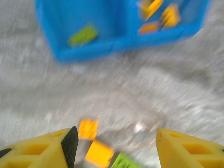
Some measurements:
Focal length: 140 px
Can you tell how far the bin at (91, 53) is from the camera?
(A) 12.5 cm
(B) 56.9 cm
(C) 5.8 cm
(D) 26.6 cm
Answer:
D
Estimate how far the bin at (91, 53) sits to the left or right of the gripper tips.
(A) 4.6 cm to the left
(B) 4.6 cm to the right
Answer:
A
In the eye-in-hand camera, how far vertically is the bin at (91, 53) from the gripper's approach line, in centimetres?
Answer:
1.1 cm up
